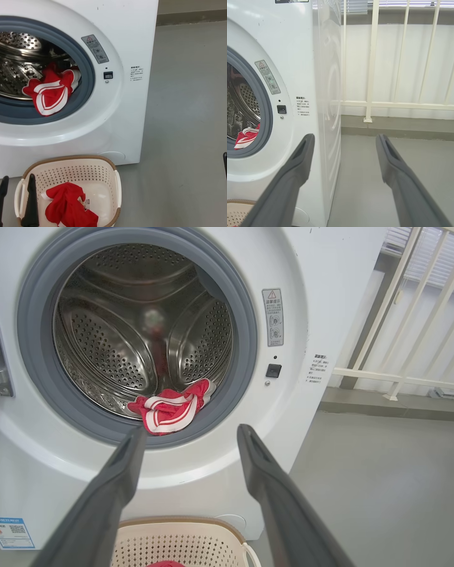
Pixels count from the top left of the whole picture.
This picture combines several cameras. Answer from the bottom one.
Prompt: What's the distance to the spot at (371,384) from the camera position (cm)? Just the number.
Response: 179.6

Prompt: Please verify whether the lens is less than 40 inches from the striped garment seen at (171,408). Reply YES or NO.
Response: YES.

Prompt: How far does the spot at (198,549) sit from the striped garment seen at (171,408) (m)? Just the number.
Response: 0.329

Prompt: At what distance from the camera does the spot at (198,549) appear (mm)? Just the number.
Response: 491

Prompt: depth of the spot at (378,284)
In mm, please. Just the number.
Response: 1490

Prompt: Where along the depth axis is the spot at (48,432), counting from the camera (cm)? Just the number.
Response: 33.4

